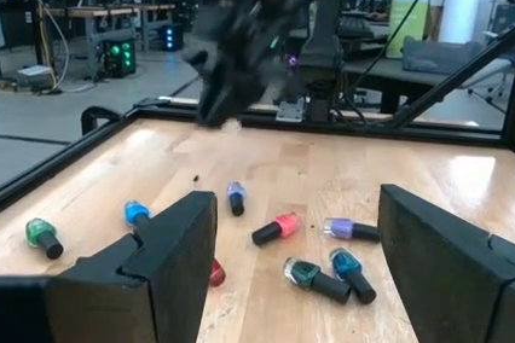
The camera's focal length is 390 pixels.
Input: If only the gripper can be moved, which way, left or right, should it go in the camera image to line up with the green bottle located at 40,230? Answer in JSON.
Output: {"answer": "left"}
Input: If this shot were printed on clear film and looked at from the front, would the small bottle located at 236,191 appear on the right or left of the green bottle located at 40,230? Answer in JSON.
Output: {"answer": "right"}
